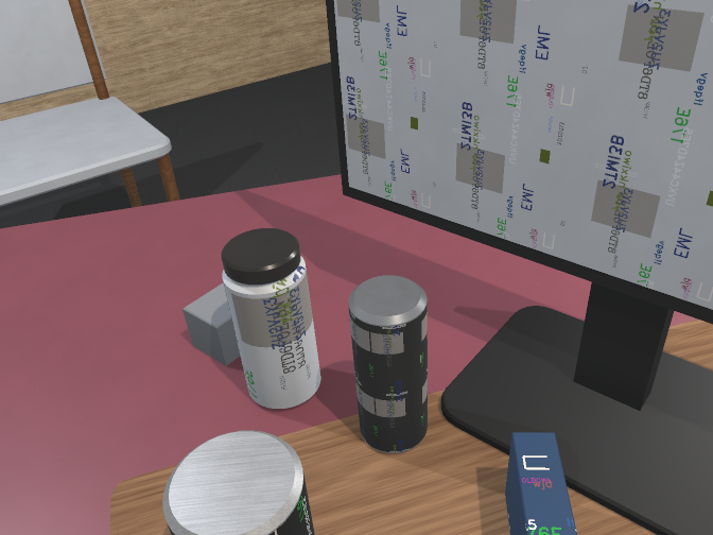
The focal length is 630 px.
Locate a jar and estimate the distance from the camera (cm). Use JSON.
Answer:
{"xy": [272, 316], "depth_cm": 46.2}

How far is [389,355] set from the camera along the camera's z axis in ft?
1.367

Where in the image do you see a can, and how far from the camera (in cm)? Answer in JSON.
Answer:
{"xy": [390, 361], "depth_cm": 42.0}

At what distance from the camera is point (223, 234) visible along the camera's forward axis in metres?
0.760

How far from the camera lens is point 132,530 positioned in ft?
1.454

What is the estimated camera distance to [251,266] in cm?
44.3

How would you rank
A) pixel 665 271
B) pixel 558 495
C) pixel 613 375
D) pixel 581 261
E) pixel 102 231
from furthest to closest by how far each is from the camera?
pixel 102 231
pixel 613 375
pixel 581 261
pixel 665 271
pixel 558 495

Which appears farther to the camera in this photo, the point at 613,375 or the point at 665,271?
the point at 613,375

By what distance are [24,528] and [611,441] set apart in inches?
16.69

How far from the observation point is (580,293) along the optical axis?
2.039ft

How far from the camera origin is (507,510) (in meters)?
0.428

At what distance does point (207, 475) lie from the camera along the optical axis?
0.342 metres

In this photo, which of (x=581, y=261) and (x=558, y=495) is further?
(x=581, y=261)

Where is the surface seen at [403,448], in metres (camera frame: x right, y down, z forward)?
(0.036, 0.136, 0.472)

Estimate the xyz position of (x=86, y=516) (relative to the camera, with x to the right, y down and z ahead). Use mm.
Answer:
(-190, 176, 455)

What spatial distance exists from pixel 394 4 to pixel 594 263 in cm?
22.8

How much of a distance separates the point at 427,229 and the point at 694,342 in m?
0.309

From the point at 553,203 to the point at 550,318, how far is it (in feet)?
0.587

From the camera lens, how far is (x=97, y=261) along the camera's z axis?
72.8 centimetres
